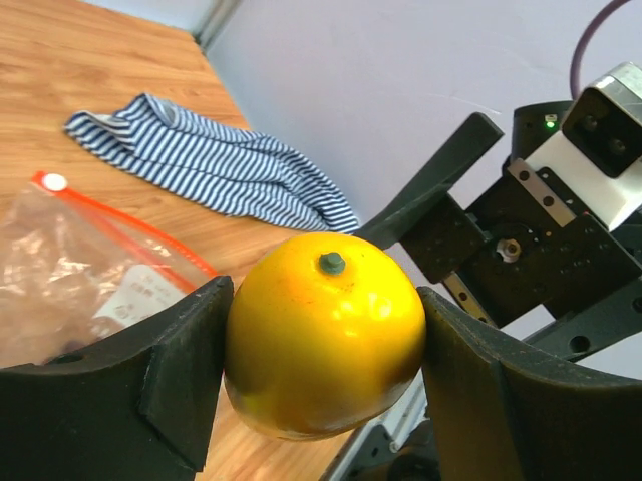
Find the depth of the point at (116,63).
21.3 inches or so.
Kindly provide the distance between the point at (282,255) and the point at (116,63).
Around 22.7 inches, point to point.
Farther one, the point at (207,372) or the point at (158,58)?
the point at (158,58)
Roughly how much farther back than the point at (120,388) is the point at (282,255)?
by 1.4 inches
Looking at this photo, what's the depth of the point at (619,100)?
7.1 inches or so.
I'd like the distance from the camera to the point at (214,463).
Looks like 14.0 inches.
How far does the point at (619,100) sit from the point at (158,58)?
My estimate is 25.1 inches.
